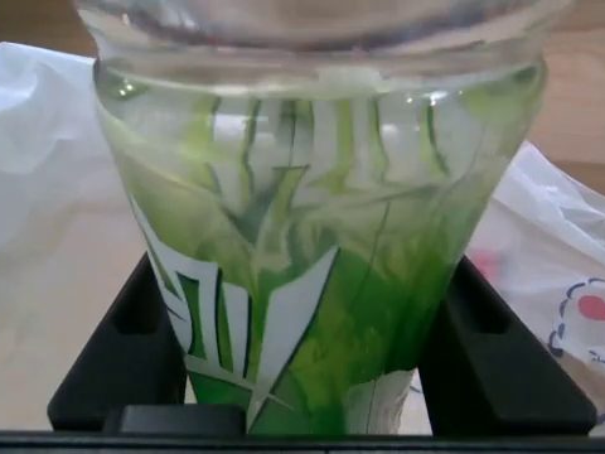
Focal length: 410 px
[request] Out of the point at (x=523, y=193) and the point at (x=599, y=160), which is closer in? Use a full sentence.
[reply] Out of the point at (x=523, y=193) and the point at (x=599, y=160), closest to the camera is the point at (x=523, y=193).
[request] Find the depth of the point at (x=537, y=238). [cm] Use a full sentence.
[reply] The distance between the camera and the point at (x=537, y=238) comes out to 18.7 cm.
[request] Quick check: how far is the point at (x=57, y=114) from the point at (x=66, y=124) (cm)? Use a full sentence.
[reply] The 3D distance between the point at (x=57, y=114) and the point at (x=66, y=124) comes to 0.4 cm.
